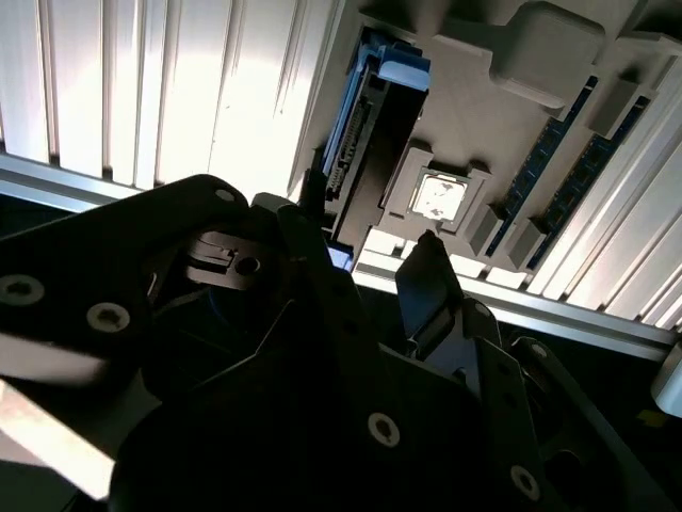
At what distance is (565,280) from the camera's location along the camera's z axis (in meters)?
0.368

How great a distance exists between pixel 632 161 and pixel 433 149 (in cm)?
15.2

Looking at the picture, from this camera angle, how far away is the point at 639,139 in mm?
302

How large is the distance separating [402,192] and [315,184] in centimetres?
15.1

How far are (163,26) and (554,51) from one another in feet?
0.793

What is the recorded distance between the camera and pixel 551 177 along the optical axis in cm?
31.2

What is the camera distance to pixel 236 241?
10.2 cm

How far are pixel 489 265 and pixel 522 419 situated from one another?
285 mm

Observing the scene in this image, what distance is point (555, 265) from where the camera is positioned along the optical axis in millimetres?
360

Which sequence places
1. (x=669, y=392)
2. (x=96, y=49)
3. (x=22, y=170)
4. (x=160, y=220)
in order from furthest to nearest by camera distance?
(x=669, y=392)
(x=22, y=170)
(x=96, y=49)
(x=160, y=220)

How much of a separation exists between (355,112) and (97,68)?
233 mm

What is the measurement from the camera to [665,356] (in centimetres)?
40.9

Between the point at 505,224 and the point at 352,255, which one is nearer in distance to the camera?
the point at 352,255

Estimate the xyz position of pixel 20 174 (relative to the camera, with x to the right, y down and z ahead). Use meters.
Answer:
(-0.250, -0.062, 0.327)

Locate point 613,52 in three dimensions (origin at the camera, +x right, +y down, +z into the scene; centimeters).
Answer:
(17.5, -12.8, 26.7)

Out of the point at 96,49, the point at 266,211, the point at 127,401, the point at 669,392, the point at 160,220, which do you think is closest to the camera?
the point at 127,401

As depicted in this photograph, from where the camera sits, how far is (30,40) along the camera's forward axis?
0.279 meters

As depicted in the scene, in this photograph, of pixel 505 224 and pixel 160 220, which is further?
pixel 505 224

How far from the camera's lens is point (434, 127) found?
0.294 m

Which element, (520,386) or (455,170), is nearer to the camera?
(520,386)

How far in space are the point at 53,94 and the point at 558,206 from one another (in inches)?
14.74

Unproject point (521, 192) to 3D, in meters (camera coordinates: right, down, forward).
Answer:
(0.129, -0.043, 0.297)

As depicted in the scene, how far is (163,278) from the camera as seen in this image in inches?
3.62
